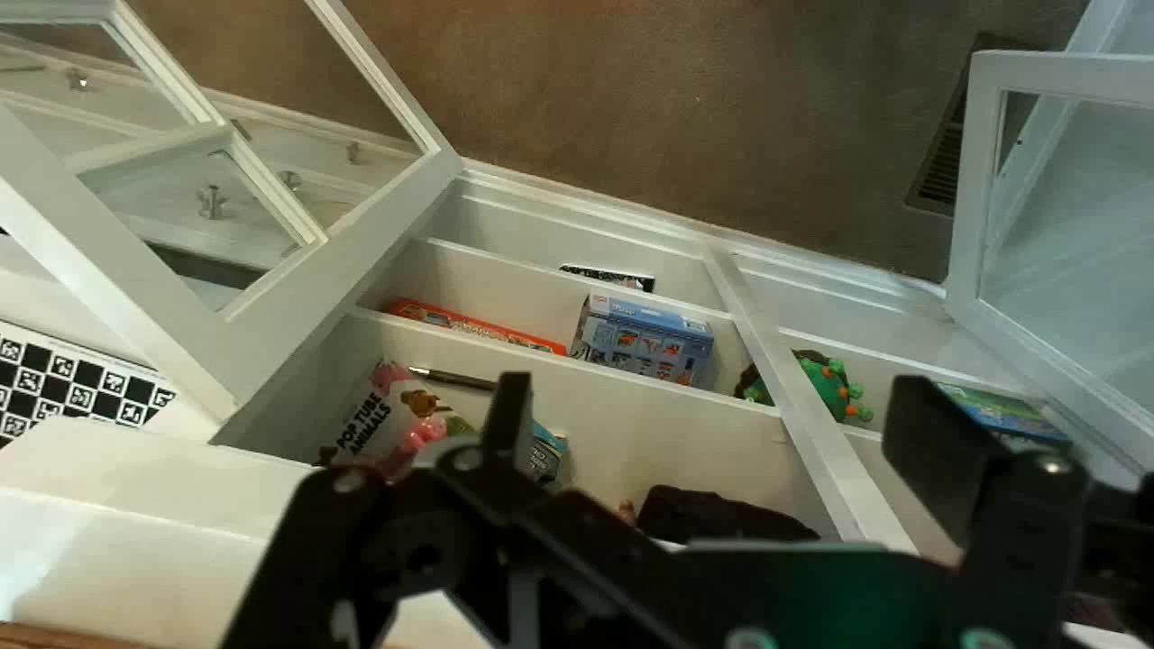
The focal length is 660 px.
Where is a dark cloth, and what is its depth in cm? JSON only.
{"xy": [682, 515], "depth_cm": 75.9}
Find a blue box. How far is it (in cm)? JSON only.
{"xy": [638, 339], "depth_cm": 96.1}
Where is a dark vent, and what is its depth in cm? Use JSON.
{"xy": [931, 196], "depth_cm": 130.8}
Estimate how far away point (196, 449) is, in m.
0.401
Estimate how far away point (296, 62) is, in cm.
127.0
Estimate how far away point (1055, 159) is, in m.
1.090
